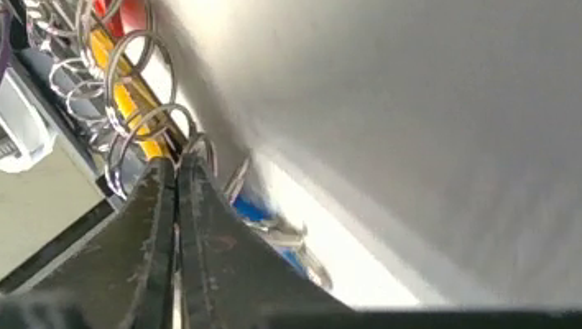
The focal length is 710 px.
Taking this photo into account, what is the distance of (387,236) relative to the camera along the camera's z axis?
0.412ft

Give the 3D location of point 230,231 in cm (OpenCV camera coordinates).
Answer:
(-0.9, 0.9, 10.0)

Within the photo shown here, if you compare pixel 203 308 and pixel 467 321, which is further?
pixel 203 308

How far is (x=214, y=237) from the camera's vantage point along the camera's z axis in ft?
0.321

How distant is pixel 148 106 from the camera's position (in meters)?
0.165

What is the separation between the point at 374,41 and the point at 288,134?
0.171ft

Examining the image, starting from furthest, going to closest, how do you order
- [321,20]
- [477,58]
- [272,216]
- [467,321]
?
[272,216]
[321,20]
[477,58]
[467,321]

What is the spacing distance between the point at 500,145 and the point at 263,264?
31 mm

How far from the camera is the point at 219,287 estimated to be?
81mm

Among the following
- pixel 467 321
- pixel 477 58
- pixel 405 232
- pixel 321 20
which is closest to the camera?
pixel 467 321

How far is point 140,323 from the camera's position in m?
0.066

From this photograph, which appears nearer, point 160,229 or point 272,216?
point 160,229

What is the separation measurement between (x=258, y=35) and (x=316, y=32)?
0.063 ft

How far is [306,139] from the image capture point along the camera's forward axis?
4.91 inches

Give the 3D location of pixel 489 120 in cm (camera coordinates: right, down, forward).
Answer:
(1.9, -0.5, 7.4)

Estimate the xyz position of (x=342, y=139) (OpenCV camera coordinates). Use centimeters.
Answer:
(0.7, -0.4, 11.1)

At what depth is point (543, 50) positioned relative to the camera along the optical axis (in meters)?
0.060

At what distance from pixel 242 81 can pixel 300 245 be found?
5.7 cm

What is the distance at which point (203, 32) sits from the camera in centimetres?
13.2

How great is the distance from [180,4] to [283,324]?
0.108 meters

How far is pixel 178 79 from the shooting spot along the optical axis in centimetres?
17.2

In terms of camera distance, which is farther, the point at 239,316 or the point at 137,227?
the point at 137,227

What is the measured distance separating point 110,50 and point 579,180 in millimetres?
113
